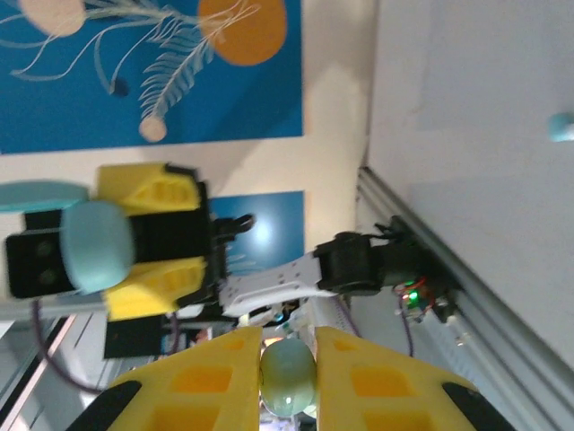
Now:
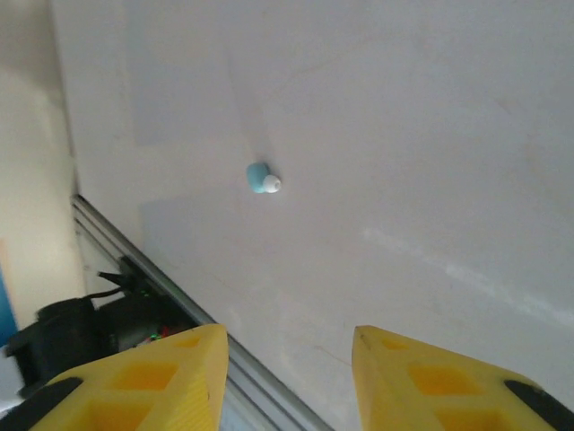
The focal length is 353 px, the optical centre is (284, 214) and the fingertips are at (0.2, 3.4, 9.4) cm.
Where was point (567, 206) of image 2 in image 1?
out of view
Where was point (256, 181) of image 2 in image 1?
[555, 130]
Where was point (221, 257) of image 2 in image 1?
[496, 212]
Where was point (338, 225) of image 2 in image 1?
out of view
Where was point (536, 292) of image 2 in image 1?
out of view
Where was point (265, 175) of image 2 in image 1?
[566, 123]
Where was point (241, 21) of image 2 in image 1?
out of view
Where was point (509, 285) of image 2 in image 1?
out of view
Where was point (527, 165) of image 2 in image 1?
out of view
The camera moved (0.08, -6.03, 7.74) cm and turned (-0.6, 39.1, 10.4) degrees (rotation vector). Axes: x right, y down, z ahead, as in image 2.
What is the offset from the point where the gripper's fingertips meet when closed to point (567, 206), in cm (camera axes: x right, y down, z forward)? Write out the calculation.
Match in image 1: out of view, so can't triangulate
Estimated depth: about 13.6 cm
Right of the camera: about 11.1 cm
Down from the camera: about -0.3 cm
Offset = (right, down, depth) - fingertips = (11.1, -0.3, 13.6) - (0.2, 3.4, 9.4) = (10.9, -3.7, 4.2) cm
Would closing now pinch that exact spot? no
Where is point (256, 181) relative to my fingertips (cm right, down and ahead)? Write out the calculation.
Match in image 1: (555, 130)
Lens distortion: small
Without the rotation = (555, 130) rotated by (0.6, -39.1, -10.4) degrees = (260, 124)
Shift in y = 124 - 181 = -57 px
Pixels from centre = 124 - 214 = -90 px
Depth = (focal length * move down - pixels from centre * move ahead) / shift = (353 * (-6.03) - (-90) * 7.74) / (-57) = (-2128.59 - (-696.6)) / (-57) = -1431.99 / (-57) = 25.1 cm
Right of the camera = (x - centre x) * depth / focal length = (256 - 284) * 25.1 / 353 = -2.0 cm
Down from the camera = (y - centre y) * depth / focal length = (181 - 214) * 25.1 / 353 = -2.3 cm
Offset = (right, down, depth) - fingertips = (-2.0, -2.3, 25.1) - (0.2, 3.4, 9.4) = (-2.2, -5.7, 15.7) cm
Would closing now pinch that exact spot? no
